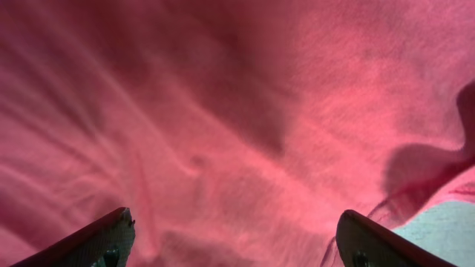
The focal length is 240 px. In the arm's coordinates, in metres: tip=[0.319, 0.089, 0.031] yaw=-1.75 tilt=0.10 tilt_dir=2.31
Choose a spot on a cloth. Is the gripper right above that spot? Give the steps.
Cloth: pixel (237, 127)
Where the gripper would land: (240, 157)
Gap right in the image ≈ -0.001 m
Gap up in the image ≈ 0.019 m
Image right, in the arm's axes = (cos(yaw), sin(yaw)) = (cos(-1.75), sin(-1.75)) = (-0.178, -0.984)
Image up, in the arm's axes = (-sin(yaw), cos(yaw)) = (0.984, -0.178)
Move = gap right * image right + gap up * image up = -0.001 * (-0.178, -0.984) + 0.019 * (0.984, -0.178) = (0.019, -0.002) m
Target = tip + move = (0.319, 0.089) + (0.019, -0.002) = (0.338, 0.087) m
Distance to move = sqrt(0.019^2 + (-0.002)^2) = 0.019 m
Lined up (within 0.02 m)? 0.019 < 0.02, so yes
